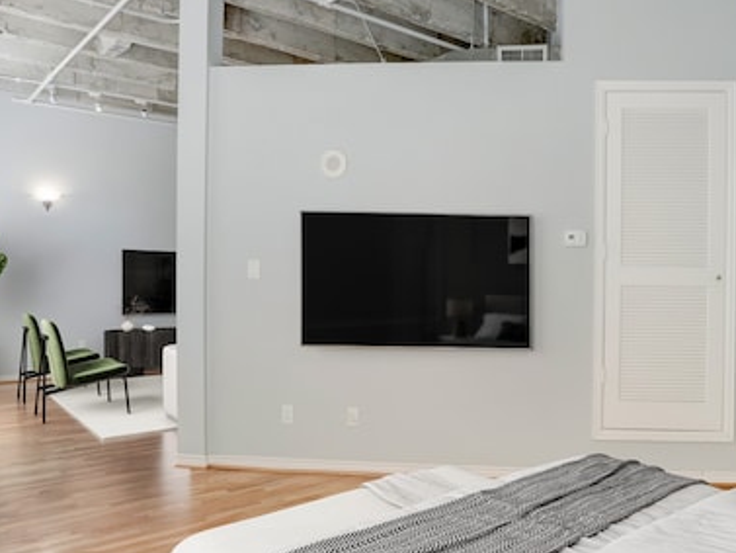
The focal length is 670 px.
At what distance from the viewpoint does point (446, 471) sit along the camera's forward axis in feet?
7.52

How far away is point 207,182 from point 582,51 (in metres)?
2.44

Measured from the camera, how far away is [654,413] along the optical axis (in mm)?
3810

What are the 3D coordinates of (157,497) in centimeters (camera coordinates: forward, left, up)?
(380, 112, -119)

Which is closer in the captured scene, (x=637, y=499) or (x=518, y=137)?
(x=637, y=499)

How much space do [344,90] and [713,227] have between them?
2376 mm

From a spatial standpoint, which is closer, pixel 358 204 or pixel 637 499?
pixel 637 499

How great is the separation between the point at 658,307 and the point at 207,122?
2999 millimetres

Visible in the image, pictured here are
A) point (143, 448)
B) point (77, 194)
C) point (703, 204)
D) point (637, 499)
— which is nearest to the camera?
point (637, 499)

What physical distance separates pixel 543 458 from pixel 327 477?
1307mm

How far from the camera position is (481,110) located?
4.02 metres

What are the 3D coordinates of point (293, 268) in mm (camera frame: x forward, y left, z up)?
(4250, 445, 49)

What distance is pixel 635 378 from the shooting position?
383 cm

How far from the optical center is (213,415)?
14.3 ft

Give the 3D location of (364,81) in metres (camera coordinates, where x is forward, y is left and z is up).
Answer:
(4.18, 0.01, 1.21)

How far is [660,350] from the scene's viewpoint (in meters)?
3.80

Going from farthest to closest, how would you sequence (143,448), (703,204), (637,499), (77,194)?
(77,194) > (143,448) > (703,204) > (637,499)

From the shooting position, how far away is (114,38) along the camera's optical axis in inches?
222

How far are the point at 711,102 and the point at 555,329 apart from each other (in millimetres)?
1618

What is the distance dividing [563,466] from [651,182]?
2247mm

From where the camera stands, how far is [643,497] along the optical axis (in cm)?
184

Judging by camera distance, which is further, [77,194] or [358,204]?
[77,194]

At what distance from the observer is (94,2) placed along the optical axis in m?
4.92
